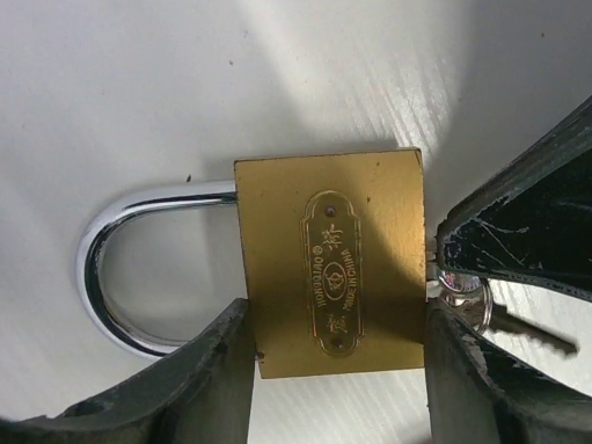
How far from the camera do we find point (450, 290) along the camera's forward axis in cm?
15.5

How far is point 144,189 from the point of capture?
14.8 centimetres

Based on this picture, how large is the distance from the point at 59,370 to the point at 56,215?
4.9 centimetres

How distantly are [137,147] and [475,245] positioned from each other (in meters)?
0.10

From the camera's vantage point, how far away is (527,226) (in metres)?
0.12

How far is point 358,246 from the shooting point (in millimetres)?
135

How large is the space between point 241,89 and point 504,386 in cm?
10.2

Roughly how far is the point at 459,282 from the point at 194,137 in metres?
0.09

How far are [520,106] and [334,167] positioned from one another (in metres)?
0.06

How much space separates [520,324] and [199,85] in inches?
5.02

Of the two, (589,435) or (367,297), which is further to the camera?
(367,297)

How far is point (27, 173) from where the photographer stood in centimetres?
14.6

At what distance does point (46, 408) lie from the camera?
0.16 m

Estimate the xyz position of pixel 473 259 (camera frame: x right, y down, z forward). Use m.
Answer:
(0.049, 0.010, 0.132)

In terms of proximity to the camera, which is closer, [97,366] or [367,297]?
[367,297]

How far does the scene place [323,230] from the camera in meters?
0.13

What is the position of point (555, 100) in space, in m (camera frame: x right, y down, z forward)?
(0.078, -0.037, 0.145)

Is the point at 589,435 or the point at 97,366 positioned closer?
the point at 589,435

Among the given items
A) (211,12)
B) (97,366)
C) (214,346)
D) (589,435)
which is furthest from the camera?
(97,366)

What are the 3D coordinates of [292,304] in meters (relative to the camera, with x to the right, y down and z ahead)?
(-0.001, 0.023, 0.139)

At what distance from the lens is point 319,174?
13.2cm

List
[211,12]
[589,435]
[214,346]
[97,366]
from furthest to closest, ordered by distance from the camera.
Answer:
1. [97,366]
2. [211,12]
3. [214,346]
4. [589,435]

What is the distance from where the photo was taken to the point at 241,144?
0.478 ft
